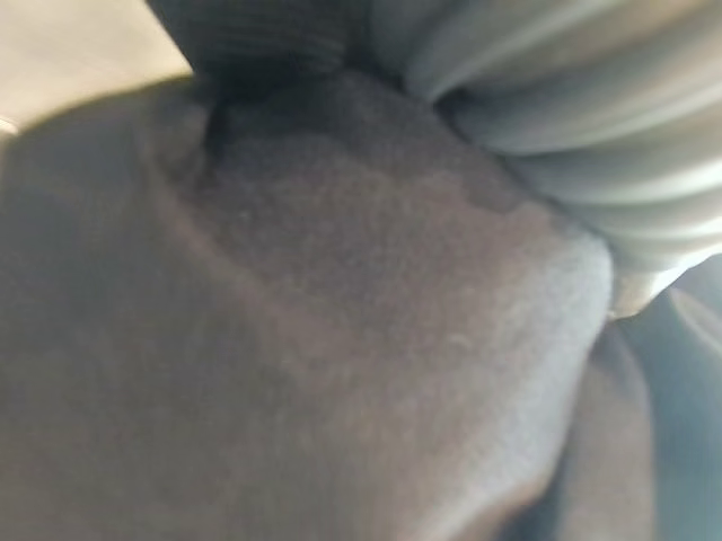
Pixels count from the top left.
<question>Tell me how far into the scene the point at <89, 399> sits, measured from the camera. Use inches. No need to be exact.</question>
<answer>The point at <89, 399> sits about 2 inches away.</answer>
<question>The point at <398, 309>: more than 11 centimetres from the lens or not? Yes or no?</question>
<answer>No</answer>
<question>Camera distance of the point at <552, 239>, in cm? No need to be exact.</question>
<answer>It's roughly 6 centimetres from the lens.</answer>
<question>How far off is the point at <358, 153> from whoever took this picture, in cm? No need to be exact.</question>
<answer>It's 6 centimetres away.</answer>
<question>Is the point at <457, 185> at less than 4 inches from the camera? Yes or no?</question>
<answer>Yes</answer>
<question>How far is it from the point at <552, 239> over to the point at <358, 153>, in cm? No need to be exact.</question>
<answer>The distance is about 4 centimetres.</answer>
